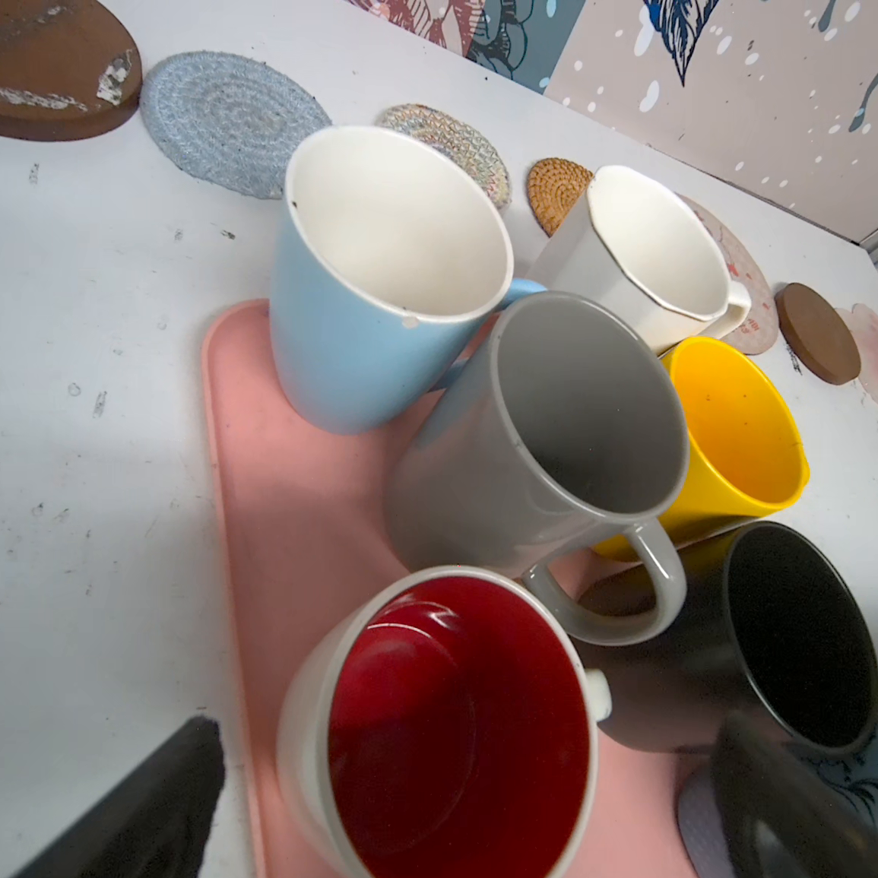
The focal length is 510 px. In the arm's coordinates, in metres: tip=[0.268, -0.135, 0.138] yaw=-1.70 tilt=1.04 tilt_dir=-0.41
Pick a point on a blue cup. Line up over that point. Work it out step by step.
Blue cup: at (393, 261)
Going straight down, the gripper lands at: (313, 749)
Gap right in the image ≈ -0.001 m
Gap up in the image ≈ 0.183 m
Image right, in the arm's axes = (cos(yaw), sin(yaw)) = (cos(-1.70), sin(-1.70)) = (-0.129, -0.992)
Image up, in the arm's axes = (-sin(yaw), cos(yaw)) = (0.992, -0.129)
Move = gap right × image right + gap up × image up = -0.001 × (-0.129, -0.992) + 0.183 × (0.992, -0.129) = (0.182, -0.023) m
Target = tip + move = (0.268, -0.135) + (0.182, -0.023) = (0.450, -0.158) m
Length of the move = √(0.182² + (-0.023)²) = 0.183 m
Lined up already (within 0.02 m)? 0.183 ≥ 0.02, so no
